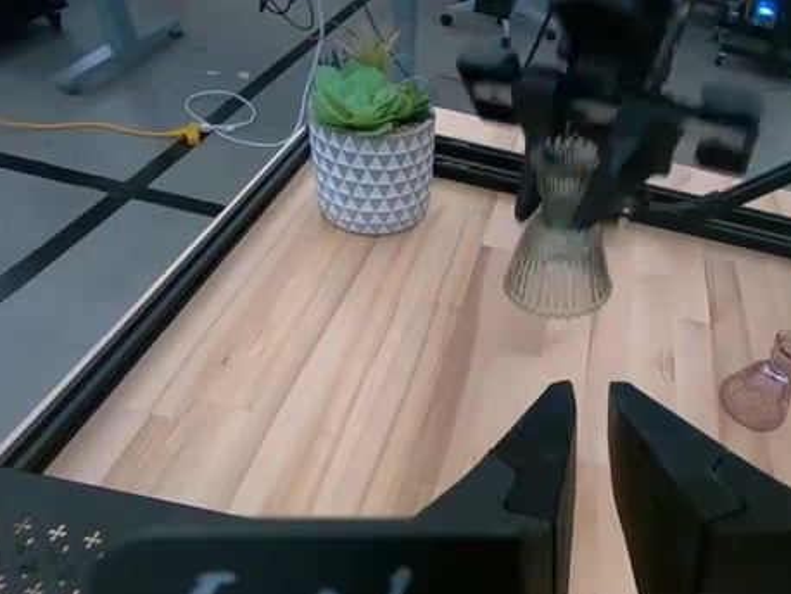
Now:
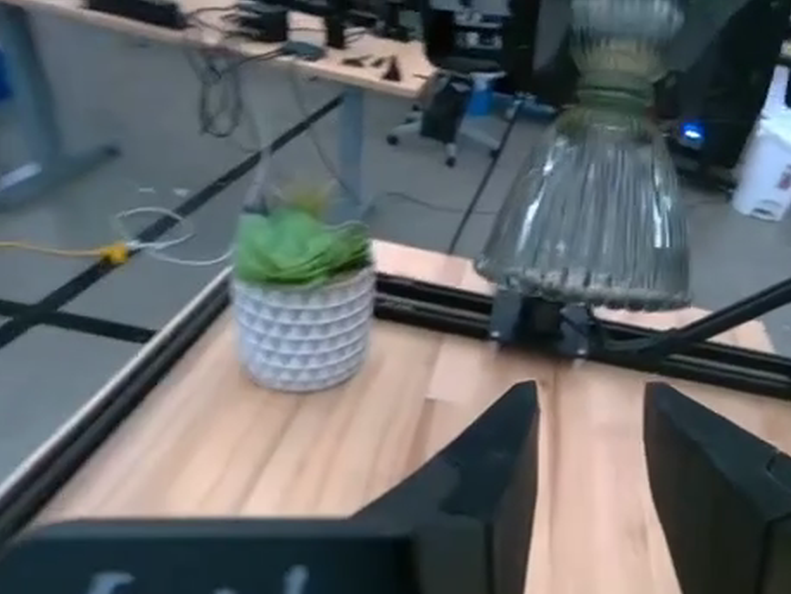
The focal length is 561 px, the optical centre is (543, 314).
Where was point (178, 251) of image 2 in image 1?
[246, 133]
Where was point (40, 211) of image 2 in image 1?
[119, 93]
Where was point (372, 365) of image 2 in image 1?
[432, 215]
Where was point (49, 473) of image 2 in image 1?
[179, 285]
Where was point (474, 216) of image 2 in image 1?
hidden
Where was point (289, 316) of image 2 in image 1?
[362, 162]
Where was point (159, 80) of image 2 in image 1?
out of view
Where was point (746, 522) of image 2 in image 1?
on the gripper
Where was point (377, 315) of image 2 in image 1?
[436, 172]
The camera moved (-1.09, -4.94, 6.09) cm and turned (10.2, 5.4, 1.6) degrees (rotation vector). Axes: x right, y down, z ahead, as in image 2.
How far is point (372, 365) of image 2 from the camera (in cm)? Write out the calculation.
In image 1: (432, 215)
Lens distortion: small
Corrected for the turn = (432, 215) rotated by (-10.2, -5.4, -1.6) degrees = (376, 319)
Parallax in y = 319 − 365 = -46 px
Pixels from centre = 319 − 314 = 5 px
Depth = (focal length × move down − pixels from centre × move ahead) ÷ parallax = (561 × (-4.94) − 5 × 6.09) ÷ (-46) = (-2771.34 − 30.45) ÷ (-46) = -2801.79 ÷ (-46) = 60.9 cm
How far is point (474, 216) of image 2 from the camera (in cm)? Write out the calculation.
In image 1: hidden, so can't triangulate
Depth by eye ≈ 292.1 cm
